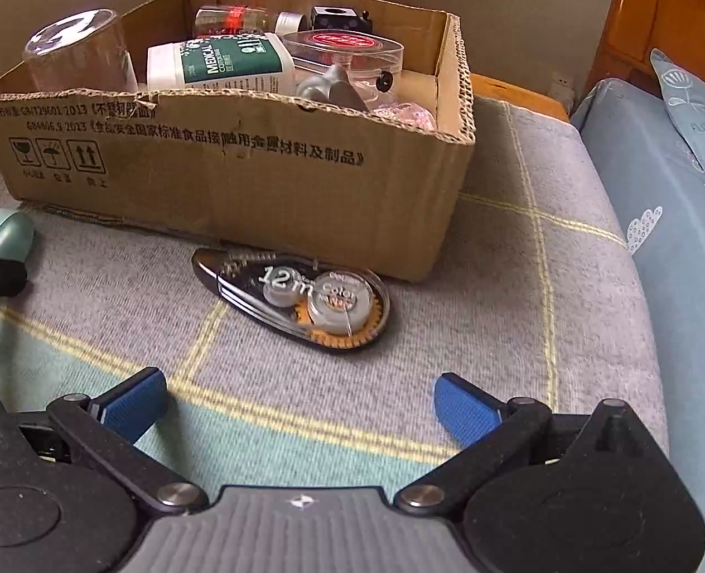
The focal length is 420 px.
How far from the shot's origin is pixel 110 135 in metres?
0.14

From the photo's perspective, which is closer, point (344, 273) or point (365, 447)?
point (365, 447)

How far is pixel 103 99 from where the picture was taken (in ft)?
0.43

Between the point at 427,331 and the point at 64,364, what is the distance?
0.507 feet

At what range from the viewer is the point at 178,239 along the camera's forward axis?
189mm

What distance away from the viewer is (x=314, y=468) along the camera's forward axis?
0.13 m

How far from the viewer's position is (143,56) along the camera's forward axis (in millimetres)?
274

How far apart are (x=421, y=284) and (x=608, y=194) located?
0.84 metres

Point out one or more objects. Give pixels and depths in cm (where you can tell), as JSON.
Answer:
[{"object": "box", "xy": [226, 163], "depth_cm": 14.9}, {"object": "green-labelled bottle", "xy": [220, 62], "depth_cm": 19.4}, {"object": "dark correction tape dispenser", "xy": [299, 299], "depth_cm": 16.8}, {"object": "wooden headboard", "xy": [677, 1]}, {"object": "red label", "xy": [342, 40], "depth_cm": 23.9}]

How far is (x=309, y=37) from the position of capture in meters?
0.24

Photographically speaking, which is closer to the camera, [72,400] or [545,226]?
[72,400]

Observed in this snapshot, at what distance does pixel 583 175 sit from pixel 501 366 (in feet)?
0.65

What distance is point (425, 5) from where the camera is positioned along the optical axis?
1.04 meters

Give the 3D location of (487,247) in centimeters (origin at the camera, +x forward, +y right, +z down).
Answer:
(21.1, 7.2, -2.0)

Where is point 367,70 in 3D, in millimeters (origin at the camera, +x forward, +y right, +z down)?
(235, 12, -134)

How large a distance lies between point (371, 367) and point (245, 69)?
6.49 inches

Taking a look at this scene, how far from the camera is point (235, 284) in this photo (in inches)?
6.54

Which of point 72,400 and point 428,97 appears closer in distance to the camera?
point 72,400
